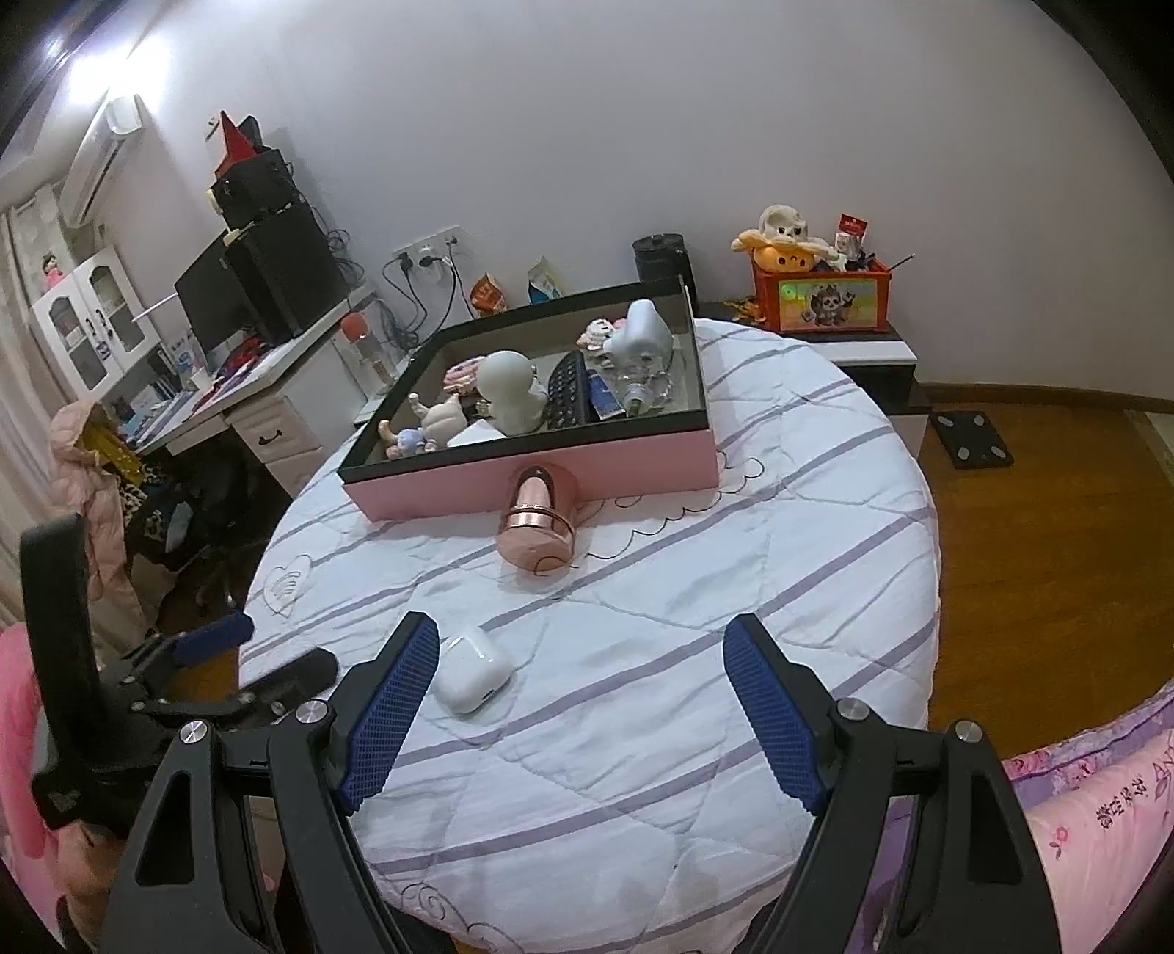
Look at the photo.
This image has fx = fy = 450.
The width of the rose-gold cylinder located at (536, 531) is 4.2 cm.
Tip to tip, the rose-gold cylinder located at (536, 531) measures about 6.6 cm.
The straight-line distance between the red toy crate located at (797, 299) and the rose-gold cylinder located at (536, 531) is 95.5 cm.
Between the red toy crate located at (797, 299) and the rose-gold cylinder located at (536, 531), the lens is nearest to the rose-gold cylinder.
